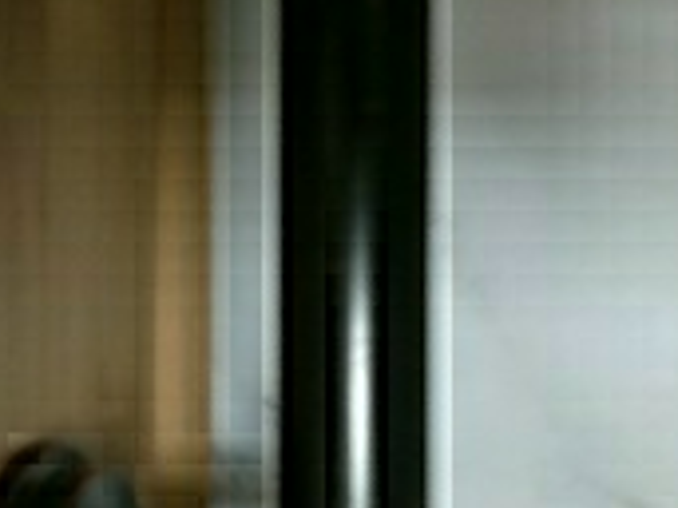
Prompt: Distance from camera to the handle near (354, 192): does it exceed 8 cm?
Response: Yes.

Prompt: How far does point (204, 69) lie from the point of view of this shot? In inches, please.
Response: 10 in.

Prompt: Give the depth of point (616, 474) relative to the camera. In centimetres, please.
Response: 25 cm.

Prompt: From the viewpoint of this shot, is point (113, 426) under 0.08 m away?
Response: No.

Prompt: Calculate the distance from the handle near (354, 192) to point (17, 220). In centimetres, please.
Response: 5 cm.

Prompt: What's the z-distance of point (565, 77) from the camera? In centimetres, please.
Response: 25 cm.

